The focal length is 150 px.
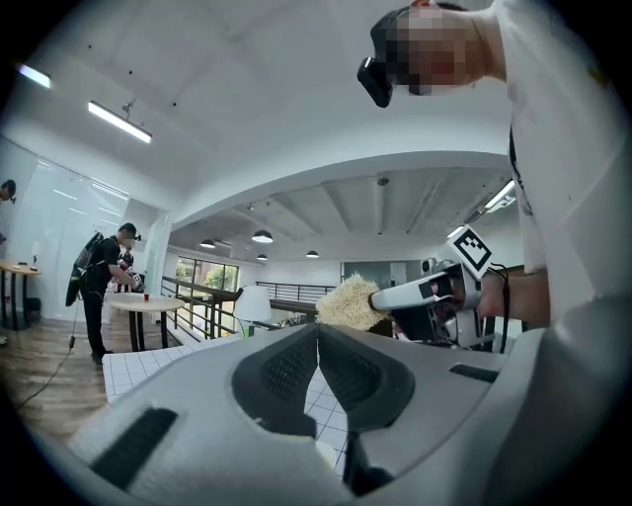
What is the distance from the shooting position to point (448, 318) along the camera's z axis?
149 mm

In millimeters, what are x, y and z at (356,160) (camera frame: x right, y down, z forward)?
(346, -780, 1147)

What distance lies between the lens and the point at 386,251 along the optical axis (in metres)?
5.825

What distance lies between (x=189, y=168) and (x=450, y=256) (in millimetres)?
4335

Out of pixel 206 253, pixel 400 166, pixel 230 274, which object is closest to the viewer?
pixel 400 166

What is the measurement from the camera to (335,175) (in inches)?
53.14

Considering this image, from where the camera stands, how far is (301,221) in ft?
18.597

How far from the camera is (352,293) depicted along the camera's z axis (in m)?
0.191

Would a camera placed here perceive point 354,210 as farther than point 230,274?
No

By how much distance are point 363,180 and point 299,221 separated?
2.999m

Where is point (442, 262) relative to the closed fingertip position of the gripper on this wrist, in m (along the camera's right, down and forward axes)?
(0.173, -0.037, 0.067)

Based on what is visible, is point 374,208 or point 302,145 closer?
point 302,145

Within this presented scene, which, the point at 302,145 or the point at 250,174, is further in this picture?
the point at 250,174

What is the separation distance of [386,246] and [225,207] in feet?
18.962

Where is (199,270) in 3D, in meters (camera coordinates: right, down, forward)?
(-4.872, 0.802, 5.288)

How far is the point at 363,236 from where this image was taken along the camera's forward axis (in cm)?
620.4

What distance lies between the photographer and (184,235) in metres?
4.305

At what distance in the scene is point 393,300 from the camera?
0.540 feet

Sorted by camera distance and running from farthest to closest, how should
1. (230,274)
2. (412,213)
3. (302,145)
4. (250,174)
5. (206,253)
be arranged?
(230,274), (206,253), (412,213), (250,174), (302,145)

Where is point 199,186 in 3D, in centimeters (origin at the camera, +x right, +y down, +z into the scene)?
(-223.1, -124.2, 229.6)

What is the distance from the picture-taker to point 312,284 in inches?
259.37

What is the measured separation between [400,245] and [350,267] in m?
2.332

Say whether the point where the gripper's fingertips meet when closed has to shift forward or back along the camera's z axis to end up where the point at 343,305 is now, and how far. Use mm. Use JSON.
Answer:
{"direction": "forward", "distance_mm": 78}

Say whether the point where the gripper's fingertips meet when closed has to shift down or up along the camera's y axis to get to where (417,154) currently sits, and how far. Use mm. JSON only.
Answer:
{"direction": "up", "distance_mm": 852}

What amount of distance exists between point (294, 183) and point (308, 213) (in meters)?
3.867

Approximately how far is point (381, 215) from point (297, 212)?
2883mm

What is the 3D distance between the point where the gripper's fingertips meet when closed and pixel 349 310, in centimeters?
8.4
